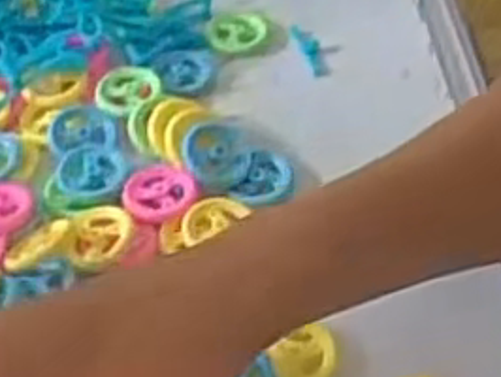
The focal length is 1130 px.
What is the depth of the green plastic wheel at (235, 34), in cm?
54.2
